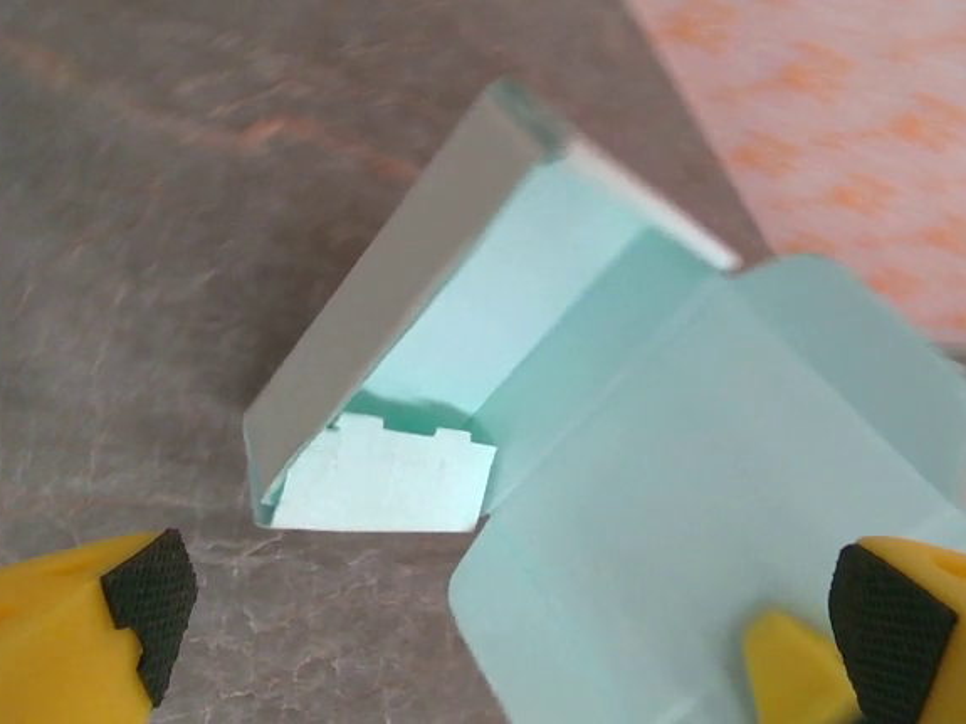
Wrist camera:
Q1. In this image, how far are the gripper's fingertips from the pale teal paper box at pixel (543, 358), in cm? Round it.
A1. around 18 centimeters

